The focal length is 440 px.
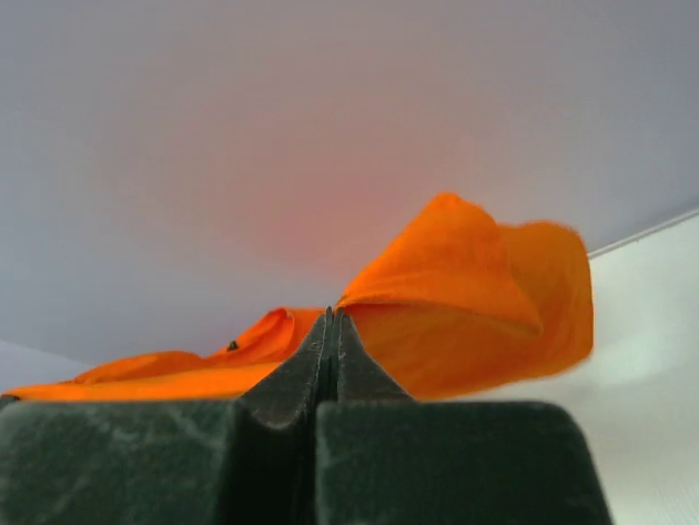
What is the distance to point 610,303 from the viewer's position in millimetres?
595

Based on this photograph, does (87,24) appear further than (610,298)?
No

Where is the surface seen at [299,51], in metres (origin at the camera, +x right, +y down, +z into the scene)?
(-0.047, -0.197, 0.406)

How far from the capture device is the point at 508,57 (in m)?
0.413

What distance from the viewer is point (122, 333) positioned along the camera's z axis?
0.816 meters

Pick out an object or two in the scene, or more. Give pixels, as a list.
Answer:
- cloth [474,301]

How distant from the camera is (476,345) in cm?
19.6

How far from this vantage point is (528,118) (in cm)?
46.8

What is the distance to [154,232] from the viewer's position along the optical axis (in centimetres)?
59.5

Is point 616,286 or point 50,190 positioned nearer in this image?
point 50,190

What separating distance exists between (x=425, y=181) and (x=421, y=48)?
0.168 metres

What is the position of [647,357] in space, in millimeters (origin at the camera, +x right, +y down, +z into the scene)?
(373, 120, 536)

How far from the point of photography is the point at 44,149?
48.4 centimetres

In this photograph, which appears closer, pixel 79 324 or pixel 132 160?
pixel 132 160

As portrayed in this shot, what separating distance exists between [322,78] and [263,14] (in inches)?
3.02

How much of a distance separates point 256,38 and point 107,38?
0.135 m

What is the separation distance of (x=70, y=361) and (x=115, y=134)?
2.038 feet

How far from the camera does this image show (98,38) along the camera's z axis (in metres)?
0.392
